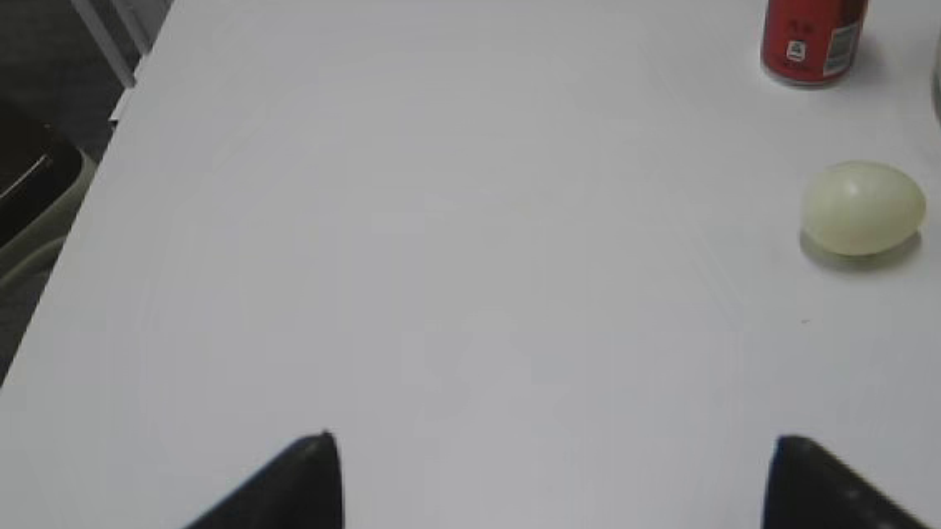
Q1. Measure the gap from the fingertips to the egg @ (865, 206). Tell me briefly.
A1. Distance from the fingertips to the egg @ (865, 206): 31.1 centimeters.

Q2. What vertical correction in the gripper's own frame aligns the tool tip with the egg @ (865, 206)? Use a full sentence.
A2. Shift 2.8 centimeters down.

